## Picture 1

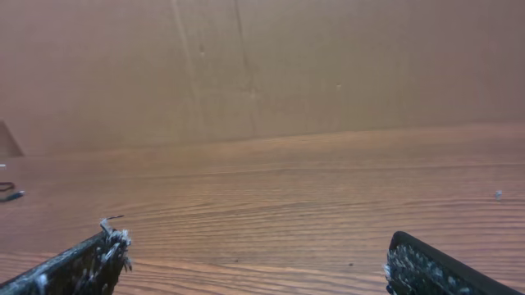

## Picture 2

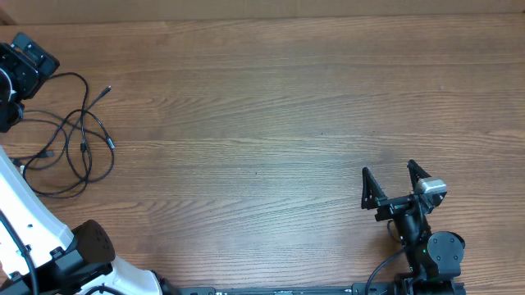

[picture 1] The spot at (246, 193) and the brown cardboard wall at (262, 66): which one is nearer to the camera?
spot at (246, 193)

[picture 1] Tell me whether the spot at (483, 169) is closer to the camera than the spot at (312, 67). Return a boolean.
True

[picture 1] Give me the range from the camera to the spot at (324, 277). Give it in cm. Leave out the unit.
28.7

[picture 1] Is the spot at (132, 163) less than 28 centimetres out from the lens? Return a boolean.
False

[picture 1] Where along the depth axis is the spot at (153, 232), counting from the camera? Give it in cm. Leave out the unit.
40.3

